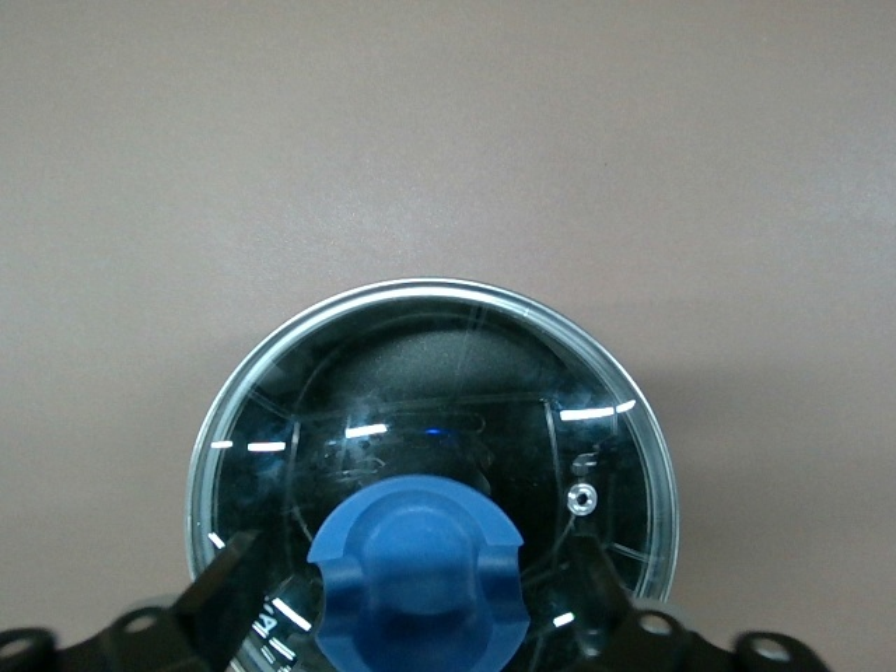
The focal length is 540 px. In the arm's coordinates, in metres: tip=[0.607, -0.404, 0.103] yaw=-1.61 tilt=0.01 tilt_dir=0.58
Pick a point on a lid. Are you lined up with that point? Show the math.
Lid: at (433, 462)
Going straight down, the gripper lands at: (418, 547)
Error right in the image ~ 0.003 m
Error up in the image ~ 0.013 m
Image right, in the arm's axes = (cos(yaw), sin(yaw)) = (cos(-1.61), sin(-1.61)) = (-0.039, -0.999)
Image up, in the arm's axes = (-sin(yaw), cos(yaw)) = (0.999, -0.039)
Move = error right * image right + error up * image up = 0.003 * (-0.039, -0.999) + 0.013 * (0.999, -0.039) = (0.013, -0.004) m
Goal = tip + move = (0.607, -0.404) + (0.013, -0.004) = (0.620, -0.408) m
Length of the move = sqrt(0.013**2 + (-0.004)**2) = 0.014 m
Lined up (within 0.02 m)? 0.014 < 0.02, so yes
